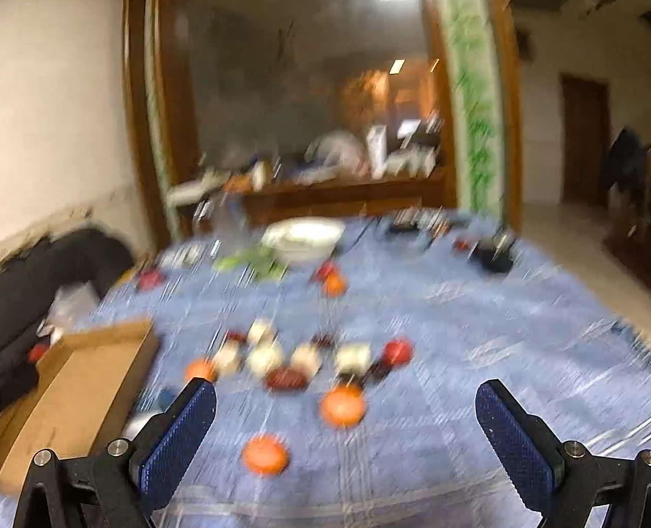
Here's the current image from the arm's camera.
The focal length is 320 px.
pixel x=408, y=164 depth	105.8 centimetres
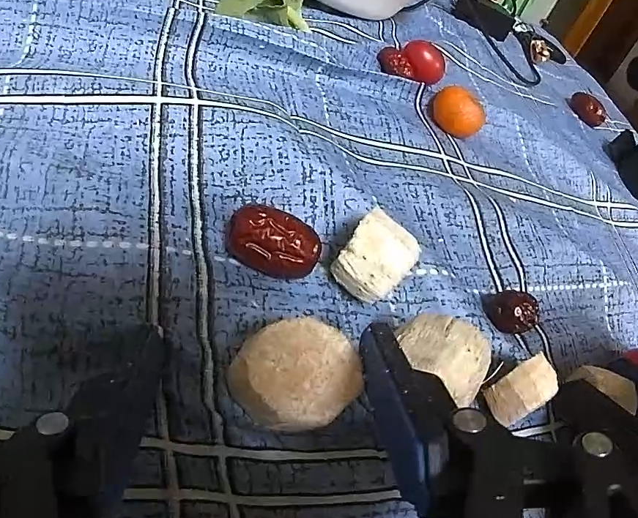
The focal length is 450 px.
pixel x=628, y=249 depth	28.8 centimetres
